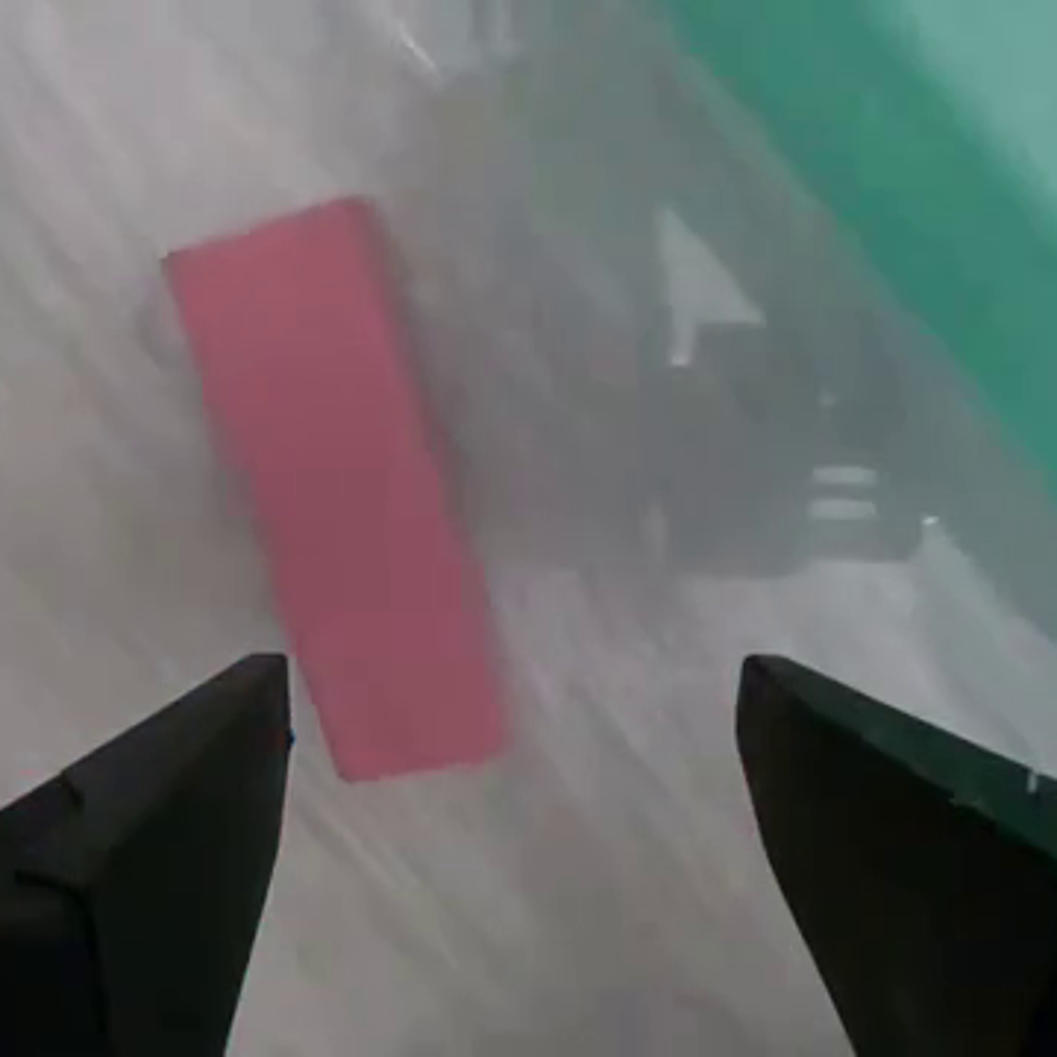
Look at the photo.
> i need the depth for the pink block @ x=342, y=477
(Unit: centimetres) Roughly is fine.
13 cm
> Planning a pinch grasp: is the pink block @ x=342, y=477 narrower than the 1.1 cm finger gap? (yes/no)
no
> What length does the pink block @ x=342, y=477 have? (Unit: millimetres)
77 mm
